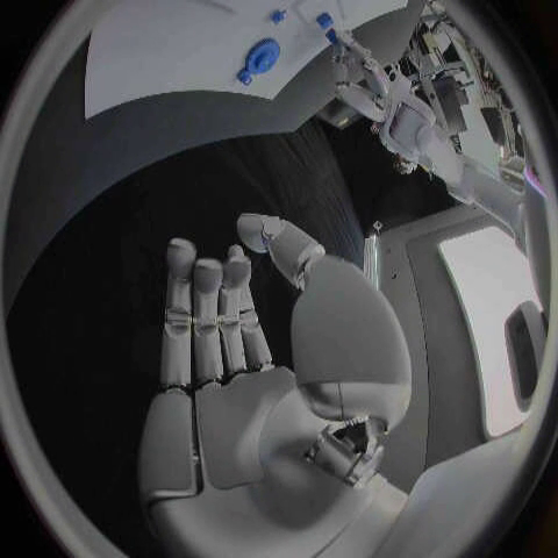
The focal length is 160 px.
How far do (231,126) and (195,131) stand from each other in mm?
113

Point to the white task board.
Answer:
(174, 54)

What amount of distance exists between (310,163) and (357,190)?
1.76 metres

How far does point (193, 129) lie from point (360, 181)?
3.24m

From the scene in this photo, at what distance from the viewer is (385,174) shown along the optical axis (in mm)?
2271

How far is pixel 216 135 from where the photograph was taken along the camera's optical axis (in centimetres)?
30.9

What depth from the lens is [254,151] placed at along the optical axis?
892mm

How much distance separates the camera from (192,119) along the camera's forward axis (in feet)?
0.68

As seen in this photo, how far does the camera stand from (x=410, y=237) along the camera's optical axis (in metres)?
2.32

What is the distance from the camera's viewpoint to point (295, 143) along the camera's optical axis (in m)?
1.32

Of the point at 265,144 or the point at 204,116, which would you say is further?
the point at 265,144

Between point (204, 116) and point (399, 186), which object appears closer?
point (204, 116)

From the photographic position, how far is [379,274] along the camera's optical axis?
246.9cm

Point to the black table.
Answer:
(174,198)

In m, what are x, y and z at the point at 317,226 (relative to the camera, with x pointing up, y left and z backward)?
(0.406, -0.426, -1.448)

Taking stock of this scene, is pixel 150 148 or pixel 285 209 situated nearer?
pixel 150 148

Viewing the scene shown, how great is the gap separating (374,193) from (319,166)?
1741 millimetres

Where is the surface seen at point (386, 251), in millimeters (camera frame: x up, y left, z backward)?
(426, -2229, -2612)

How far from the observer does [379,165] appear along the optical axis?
2.22 metres
